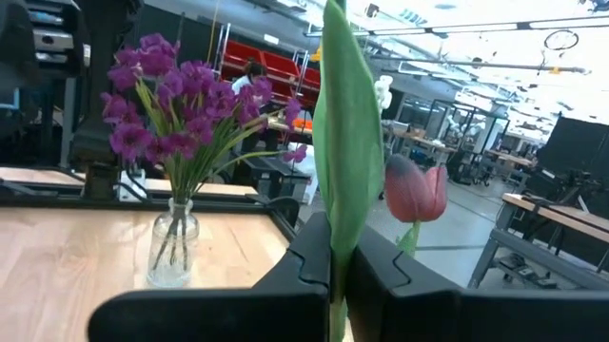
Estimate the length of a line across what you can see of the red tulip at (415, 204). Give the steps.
Actual size ≈ 3.8 cm
Opposite edges: (387, 204), (445, 204)
Size in pixels = 445 - 387 = 58 px
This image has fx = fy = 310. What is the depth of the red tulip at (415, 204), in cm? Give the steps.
Depth = focal length * actual size / size in pixels = 310 * 3.8 / 58 = 20.3 cm
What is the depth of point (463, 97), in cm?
523.1
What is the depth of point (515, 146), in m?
5.15
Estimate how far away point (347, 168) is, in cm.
7.9
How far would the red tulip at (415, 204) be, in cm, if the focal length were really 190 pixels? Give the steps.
Depth = focal length * actual size / size in pixels = 190 * 3.8 / 58 = 12.4 cm
